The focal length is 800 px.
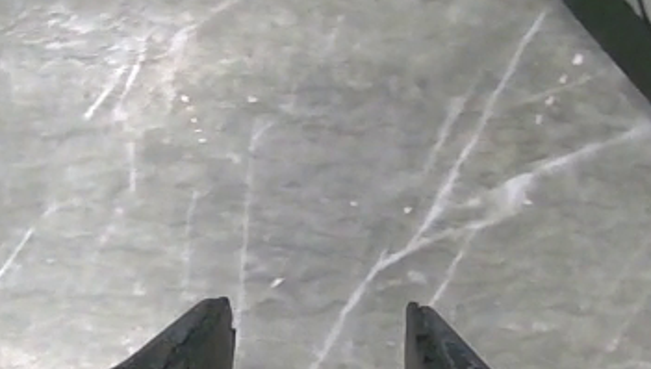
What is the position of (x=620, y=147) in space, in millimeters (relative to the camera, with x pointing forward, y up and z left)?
(343, 16, -128)

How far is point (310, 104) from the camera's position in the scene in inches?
12.98

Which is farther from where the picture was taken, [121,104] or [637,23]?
[121,104]

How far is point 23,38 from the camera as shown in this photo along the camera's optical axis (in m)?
0.32

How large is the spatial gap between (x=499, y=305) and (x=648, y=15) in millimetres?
138

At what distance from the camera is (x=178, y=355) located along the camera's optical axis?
109 millimetres

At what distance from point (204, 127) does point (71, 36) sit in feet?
0.20

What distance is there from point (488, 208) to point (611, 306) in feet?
0.24

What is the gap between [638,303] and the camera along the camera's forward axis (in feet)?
1.15

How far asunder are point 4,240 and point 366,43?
0.17 metres

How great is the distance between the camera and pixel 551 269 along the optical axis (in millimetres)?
345

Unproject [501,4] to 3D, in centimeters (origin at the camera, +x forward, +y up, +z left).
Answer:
(33.3, 7.4, -7.3)

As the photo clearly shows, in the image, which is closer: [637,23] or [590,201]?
[637,23]

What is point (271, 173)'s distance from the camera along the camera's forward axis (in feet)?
1.08

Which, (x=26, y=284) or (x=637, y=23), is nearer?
(x=637, y=23)

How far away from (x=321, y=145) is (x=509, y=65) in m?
0.09

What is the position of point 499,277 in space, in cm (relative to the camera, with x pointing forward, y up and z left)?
(34.3, -4.0, -7.6)

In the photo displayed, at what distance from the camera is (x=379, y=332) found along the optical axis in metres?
0.34

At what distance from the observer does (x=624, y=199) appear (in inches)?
13.58

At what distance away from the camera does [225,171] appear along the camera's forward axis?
32.9 centimetres

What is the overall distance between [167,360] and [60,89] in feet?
0.78
